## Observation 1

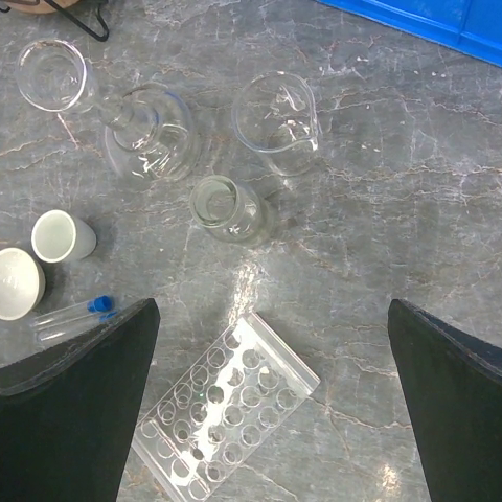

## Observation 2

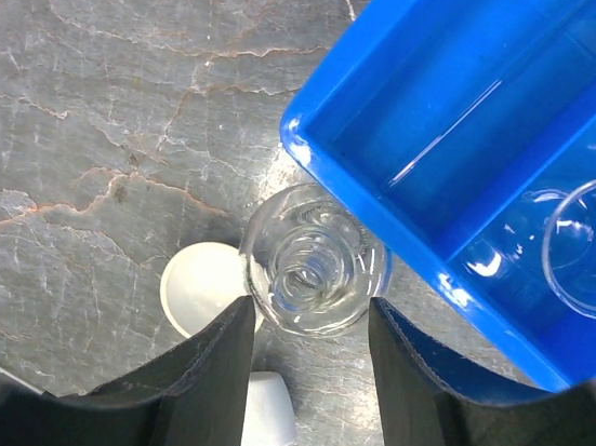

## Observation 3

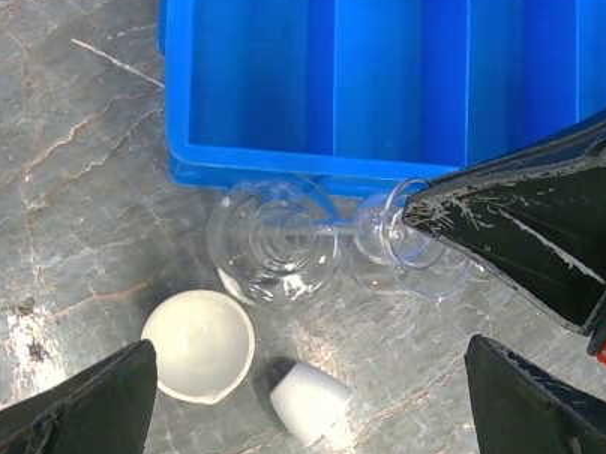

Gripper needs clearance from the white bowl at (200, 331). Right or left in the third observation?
Right
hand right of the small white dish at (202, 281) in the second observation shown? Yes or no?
Yes
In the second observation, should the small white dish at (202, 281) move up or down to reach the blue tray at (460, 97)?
Up
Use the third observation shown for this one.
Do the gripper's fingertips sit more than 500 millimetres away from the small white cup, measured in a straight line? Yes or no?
No
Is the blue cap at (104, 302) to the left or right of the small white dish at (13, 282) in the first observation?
Right
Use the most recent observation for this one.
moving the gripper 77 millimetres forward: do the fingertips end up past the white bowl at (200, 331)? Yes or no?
No
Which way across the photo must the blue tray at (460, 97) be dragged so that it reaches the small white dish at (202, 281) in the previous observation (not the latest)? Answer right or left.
Left
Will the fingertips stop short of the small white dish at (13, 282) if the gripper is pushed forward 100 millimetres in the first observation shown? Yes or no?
Yes
